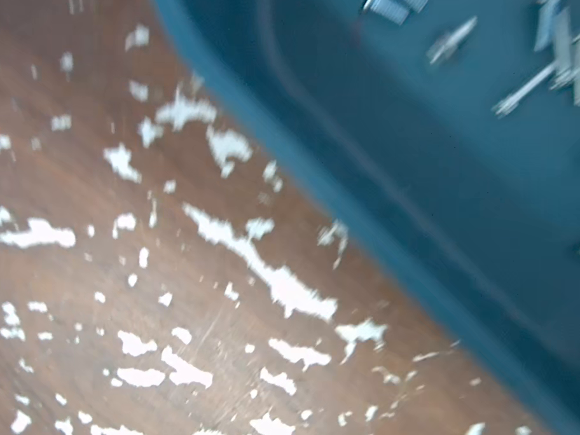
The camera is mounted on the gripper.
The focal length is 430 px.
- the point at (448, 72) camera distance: 15 centimeters
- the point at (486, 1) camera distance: 15 centimeters
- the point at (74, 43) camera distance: 17 centimeters
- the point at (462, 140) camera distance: 15 centimeters
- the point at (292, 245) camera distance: 16 centimeters
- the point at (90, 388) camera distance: 18 centimeters
